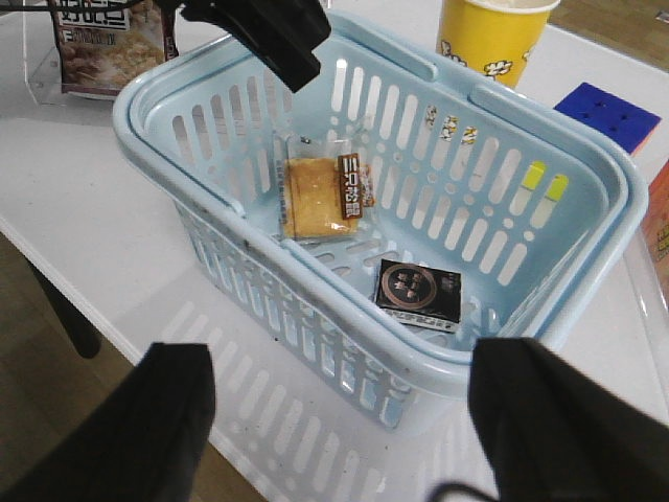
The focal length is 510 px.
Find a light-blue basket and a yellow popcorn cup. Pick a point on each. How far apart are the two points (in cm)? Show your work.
Light-blue basket: at (500, 192), depth ≈ 41.9 cm
Yellow popcorn cup: at (491, 36), depth ≈ 50.5 cm
Offset in the image plane ≈ 16.1 cm
Depth offset = 50.5 − 41.9 = 8.6 cm
Straight-line distance = √(offset in the image plane² + depth offset²) = √(16.1² + 8.6²) = 18.3 cm
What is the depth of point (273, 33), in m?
0.29
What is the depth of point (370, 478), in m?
0.38
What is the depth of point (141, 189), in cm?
54.7
